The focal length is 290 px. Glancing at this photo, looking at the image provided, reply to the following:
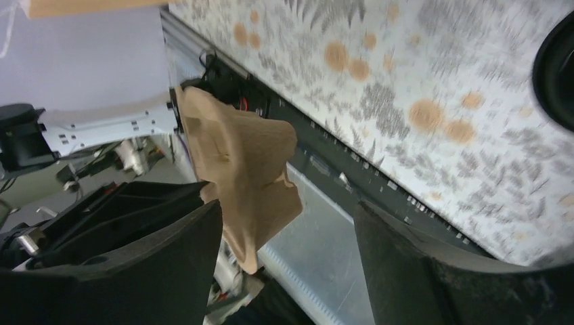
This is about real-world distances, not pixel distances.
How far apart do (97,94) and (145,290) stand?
81.0 centimetres

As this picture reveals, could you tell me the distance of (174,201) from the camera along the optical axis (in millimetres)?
249

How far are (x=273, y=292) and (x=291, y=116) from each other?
742 millimetres

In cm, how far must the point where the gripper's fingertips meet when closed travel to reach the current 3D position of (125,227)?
15.0

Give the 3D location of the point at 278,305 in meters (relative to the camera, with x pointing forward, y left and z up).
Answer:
(1.055, 0.041, -0.505)

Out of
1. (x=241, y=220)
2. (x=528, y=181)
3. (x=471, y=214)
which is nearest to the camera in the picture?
(x=241, y=220)

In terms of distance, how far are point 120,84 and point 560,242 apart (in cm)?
89.1

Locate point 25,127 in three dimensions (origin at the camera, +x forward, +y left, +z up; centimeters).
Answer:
(41.7, 38.0, 5.5)

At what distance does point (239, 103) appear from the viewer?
23.58 inches

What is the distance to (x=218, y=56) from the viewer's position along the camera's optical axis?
60.6 cm

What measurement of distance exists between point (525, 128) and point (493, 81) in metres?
0.06

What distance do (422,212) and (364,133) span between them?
140 mm

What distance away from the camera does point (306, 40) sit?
433 millimetres

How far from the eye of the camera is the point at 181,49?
711 mm

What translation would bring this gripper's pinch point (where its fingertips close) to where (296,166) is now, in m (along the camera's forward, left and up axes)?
(0.428, -0.015, 0.018)

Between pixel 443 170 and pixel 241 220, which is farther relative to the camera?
pixel 443 170

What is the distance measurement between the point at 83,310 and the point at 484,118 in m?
0.37

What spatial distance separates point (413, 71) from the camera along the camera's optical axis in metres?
0.34

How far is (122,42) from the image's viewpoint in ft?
2.25

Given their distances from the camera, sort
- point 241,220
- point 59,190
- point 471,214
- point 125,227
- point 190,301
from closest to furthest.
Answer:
point 190,301, point 241,220, point 125,227, point 471,214, point 59,190

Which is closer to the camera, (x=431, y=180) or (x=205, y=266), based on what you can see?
(x=205, y=266)

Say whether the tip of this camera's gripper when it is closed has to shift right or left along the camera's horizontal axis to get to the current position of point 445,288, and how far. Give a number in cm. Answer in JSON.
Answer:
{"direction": "right", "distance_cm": 3.2}

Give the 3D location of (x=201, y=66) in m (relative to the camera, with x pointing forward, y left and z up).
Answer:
(0.674, 0.204, 0.229)

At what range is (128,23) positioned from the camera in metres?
0.67

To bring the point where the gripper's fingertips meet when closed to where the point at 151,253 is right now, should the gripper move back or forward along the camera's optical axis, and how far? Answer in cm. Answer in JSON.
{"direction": "back", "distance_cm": 7.2}

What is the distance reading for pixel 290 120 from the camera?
0.53 m

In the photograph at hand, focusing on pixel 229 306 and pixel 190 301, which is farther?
pixel 229 306
